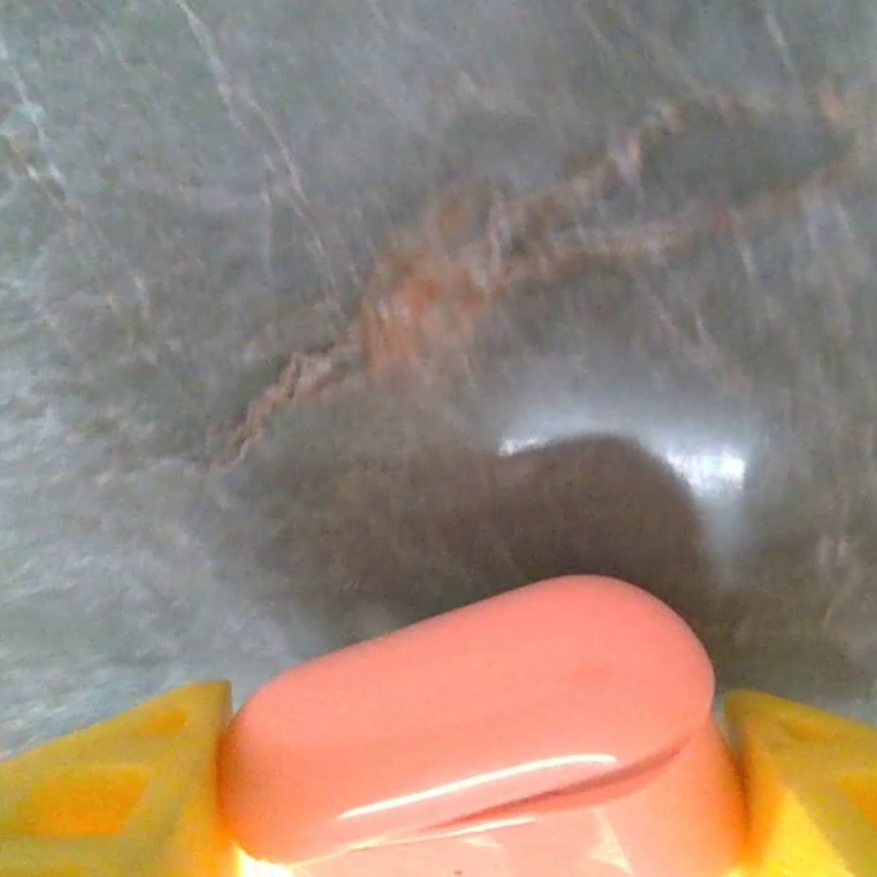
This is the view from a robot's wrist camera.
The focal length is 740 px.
Q1. how wide the lid is? Give it in cm.
A1. 2.0cm

Q2. How long is the lid from one end to the other? Give it in cm.
A2. 5.2cm

Q3. Let me know the depth of the lid. Give it in cm.
A3. 7.2cm

